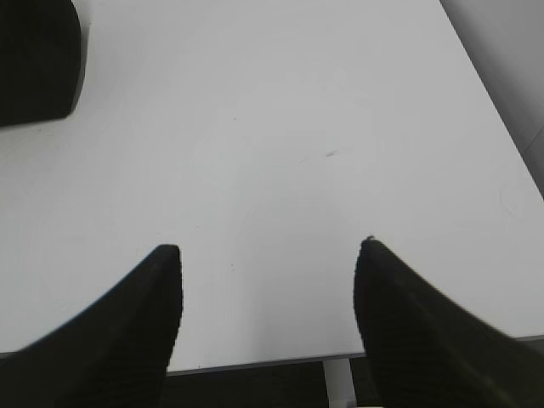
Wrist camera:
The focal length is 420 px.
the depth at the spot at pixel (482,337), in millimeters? I'd estimate 73 mm.
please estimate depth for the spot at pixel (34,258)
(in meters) The camera is 0.286 m from the spot at pixel (34,258).
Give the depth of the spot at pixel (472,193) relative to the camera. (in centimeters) Roughly 29.1 cm from the viewpoint.
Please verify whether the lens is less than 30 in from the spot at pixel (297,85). yes
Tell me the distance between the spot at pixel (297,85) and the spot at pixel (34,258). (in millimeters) Close to 237 mm.
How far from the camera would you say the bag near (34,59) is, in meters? Maybe 0.316 m.
